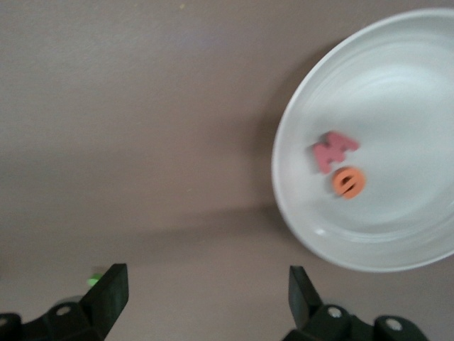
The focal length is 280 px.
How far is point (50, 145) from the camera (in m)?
0.230
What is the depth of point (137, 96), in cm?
21.7
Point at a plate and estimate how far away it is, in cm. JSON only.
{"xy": [411, 106], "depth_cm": 21.2}
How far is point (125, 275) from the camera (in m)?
0.150
